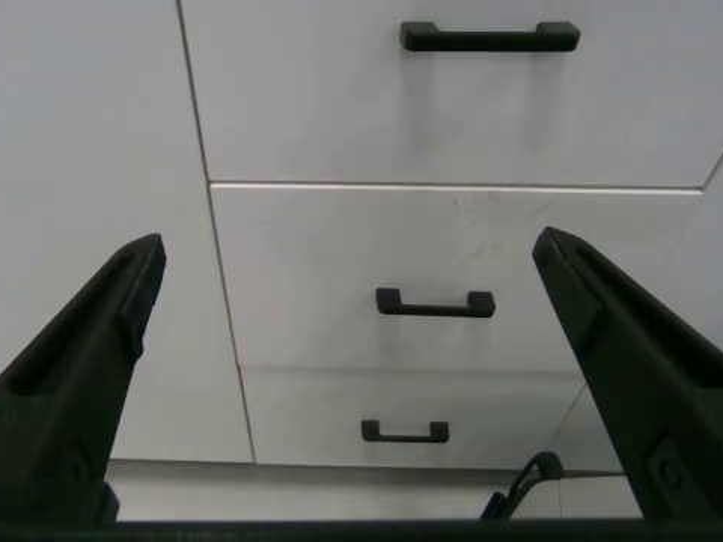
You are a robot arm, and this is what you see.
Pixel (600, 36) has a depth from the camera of 31.9 centimeters.
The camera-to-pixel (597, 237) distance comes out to 41.6 centimeters.
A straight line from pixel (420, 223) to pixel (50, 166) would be 28.3 centimeters long.
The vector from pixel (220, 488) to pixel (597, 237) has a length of 57.6 centimeters.
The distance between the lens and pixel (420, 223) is 39.6 centimeters.
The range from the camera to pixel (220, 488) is 67.6 centimeters.
